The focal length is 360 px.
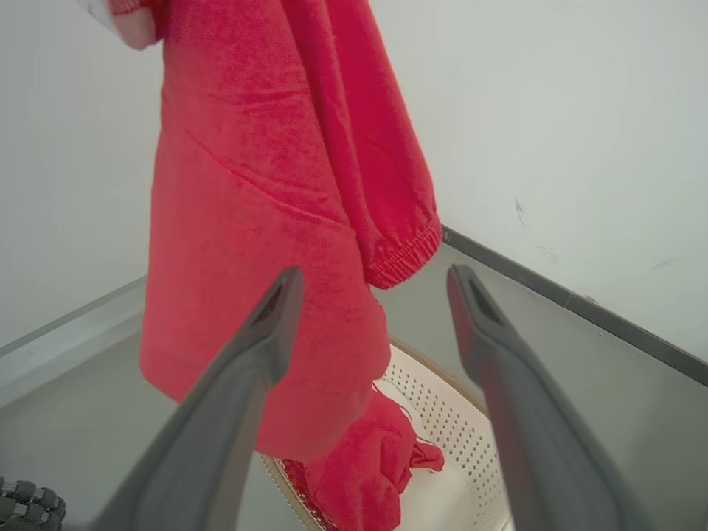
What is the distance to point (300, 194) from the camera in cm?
14.9

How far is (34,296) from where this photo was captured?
2.076 ft

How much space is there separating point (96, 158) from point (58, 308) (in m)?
0.296

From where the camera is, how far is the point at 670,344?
66.3 cm

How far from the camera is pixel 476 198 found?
832mm

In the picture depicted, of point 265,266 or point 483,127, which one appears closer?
point 265,266

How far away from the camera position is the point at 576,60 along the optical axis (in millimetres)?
577

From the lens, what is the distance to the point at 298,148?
14.7 cm

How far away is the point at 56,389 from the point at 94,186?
0.389 m

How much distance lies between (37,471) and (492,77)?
40.95 inches

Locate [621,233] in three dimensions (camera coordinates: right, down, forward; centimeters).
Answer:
(48.2, -5.8, 64.0)

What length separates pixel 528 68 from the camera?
63.5 cm

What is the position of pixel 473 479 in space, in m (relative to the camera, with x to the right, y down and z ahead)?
(0.179, 0.315, 0.506)

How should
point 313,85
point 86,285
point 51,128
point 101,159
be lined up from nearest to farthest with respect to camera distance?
point 313,85 → point 51,128 → point 101,159 → point 86,285

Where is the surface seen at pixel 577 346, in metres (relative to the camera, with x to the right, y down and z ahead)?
(0.453, 0.164, 0.709)

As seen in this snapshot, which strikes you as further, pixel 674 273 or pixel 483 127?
pixel 483 127

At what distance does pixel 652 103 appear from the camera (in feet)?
1.735

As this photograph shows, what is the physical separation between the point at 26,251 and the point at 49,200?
0.095 m

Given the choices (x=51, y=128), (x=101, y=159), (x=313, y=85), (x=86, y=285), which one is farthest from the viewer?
(x=86, y=285)

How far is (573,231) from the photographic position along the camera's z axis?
27.69 inches

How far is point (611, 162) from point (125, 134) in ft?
2.655

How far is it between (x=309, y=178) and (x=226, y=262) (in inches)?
2.06

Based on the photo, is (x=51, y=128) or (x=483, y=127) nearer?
(x=51, y=128)
